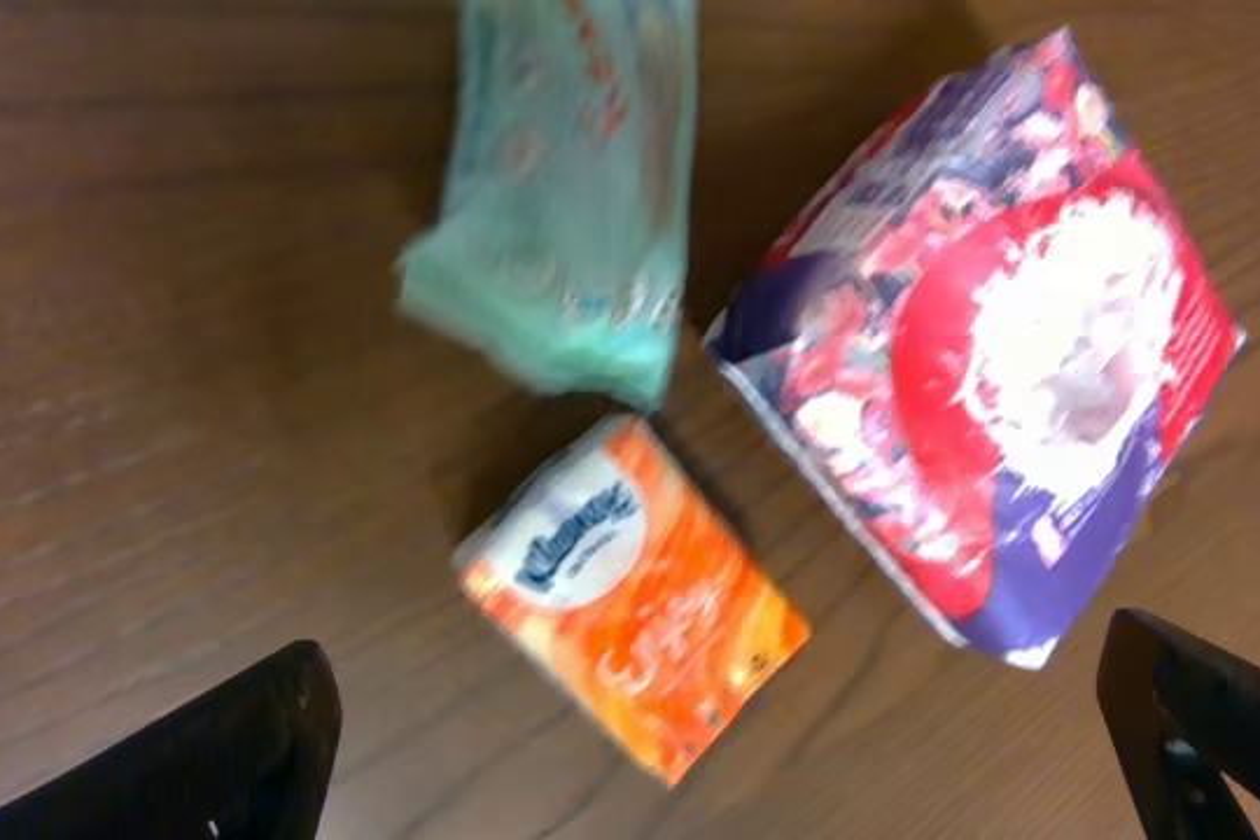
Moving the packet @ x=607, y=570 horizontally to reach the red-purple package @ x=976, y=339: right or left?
right
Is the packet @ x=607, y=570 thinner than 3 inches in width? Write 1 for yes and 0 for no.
1
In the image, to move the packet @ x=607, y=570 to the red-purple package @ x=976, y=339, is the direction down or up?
up
